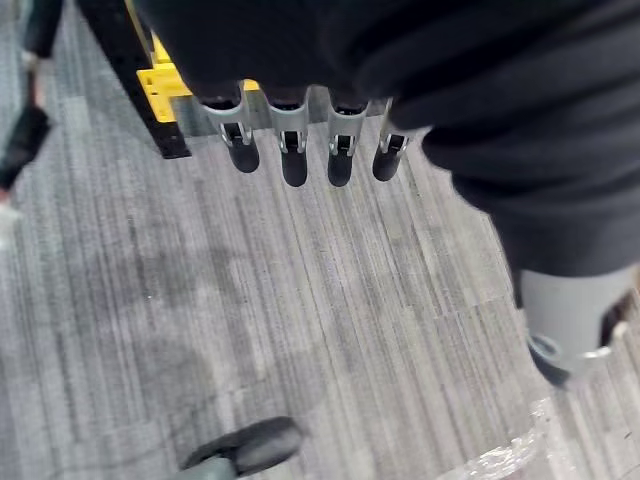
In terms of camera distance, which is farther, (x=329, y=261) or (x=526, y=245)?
(x=329, y=261)

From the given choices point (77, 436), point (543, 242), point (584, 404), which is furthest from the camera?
point (584, 404)

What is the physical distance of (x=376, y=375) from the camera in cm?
58.2

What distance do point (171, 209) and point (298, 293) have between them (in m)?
0.288

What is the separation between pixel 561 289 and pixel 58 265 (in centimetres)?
68.9

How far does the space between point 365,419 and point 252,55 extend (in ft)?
1.971

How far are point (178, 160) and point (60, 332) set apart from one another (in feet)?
1.190

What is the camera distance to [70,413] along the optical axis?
19.20 inches

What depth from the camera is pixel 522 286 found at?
3.63 inches

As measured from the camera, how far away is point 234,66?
0.272ft

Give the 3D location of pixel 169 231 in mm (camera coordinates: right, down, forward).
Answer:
(-295, -50, 575)

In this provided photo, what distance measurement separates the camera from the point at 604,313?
0.083 meters

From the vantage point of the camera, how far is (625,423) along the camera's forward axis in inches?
26.71

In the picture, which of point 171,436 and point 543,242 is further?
point 171,436

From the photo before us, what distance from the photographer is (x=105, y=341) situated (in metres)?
0.517

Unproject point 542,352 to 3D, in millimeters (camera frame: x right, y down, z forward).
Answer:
(70, 31, 101)

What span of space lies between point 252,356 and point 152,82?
0.450 metres

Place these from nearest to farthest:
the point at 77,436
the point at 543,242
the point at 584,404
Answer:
the point at 543,242
the point at 77,436
the point at 584,404

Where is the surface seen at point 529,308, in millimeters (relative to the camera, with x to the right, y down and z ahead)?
(62, 15, 95)

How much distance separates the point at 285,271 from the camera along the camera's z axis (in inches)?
23.55

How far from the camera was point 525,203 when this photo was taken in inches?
2.82

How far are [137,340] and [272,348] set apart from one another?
22.8 centimetres

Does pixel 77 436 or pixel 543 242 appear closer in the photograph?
pixel 543 242
